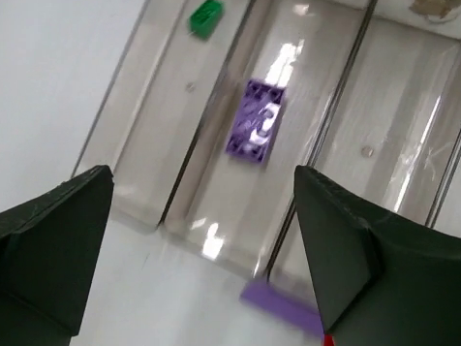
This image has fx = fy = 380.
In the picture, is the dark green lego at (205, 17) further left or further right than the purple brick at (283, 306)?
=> left
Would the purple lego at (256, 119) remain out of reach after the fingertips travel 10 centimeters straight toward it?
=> yes
